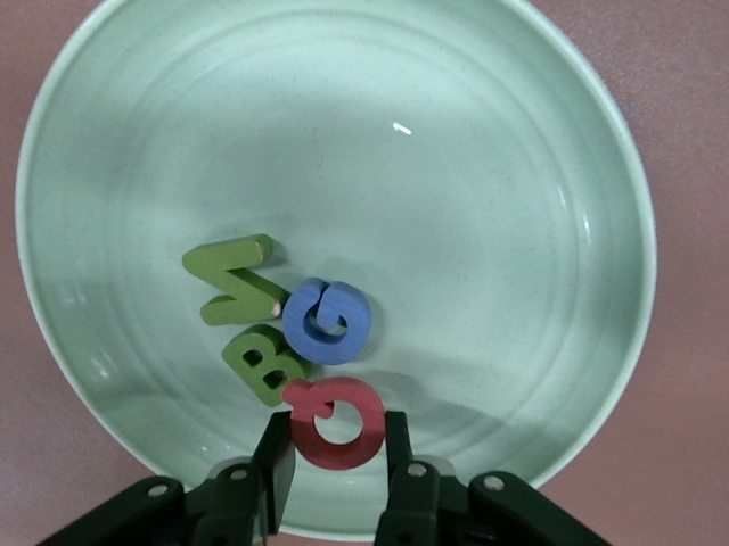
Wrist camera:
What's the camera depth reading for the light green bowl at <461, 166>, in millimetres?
~138 millimetres.

